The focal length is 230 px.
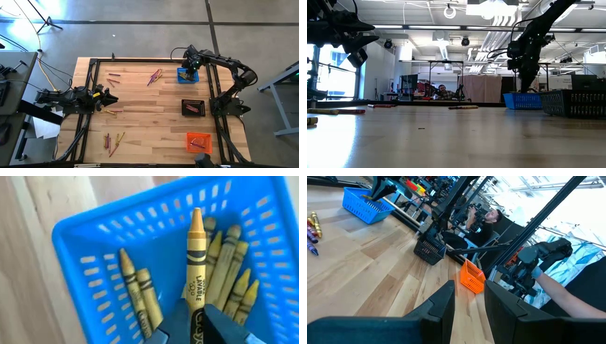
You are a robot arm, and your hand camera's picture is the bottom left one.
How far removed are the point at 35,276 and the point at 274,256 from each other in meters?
0.17

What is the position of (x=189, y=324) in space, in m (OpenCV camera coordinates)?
(0.014, 0.023, 0.080)

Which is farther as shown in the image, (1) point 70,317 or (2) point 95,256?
(1) point 70,317

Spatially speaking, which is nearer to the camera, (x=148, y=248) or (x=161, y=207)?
(x=161, y=207)

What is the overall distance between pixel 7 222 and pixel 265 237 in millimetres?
184

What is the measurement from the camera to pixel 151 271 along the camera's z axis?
17.0cm

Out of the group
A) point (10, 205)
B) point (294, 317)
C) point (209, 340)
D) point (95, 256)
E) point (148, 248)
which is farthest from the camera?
point (10, 205)

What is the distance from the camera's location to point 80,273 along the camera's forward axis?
12.6cm

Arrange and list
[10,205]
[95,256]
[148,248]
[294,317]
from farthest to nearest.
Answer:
[10,205]
[148,248]
[95,256]
[294,317]

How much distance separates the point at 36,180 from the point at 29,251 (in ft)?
0.17

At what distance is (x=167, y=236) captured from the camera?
0.542 feet

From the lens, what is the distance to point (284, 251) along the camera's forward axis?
11.1 cm

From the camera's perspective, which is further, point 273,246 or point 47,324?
point 47,324

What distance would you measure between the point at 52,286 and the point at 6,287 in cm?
3.7

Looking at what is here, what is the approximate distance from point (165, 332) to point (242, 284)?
0.10 metres

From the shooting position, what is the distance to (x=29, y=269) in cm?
18.9

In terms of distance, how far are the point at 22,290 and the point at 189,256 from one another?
15.1cm

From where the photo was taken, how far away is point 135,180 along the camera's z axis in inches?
6.75

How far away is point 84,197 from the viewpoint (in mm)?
179

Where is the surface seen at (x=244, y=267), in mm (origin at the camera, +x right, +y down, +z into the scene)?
(67, 5, 157)

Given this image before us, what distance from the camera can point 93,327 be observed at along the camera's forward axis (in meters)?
0.12

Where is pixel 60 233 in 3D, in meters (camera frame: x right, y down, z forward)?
(-0.043, -0.012, 0.120)

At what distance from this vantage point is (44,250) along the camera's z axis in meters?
0.19
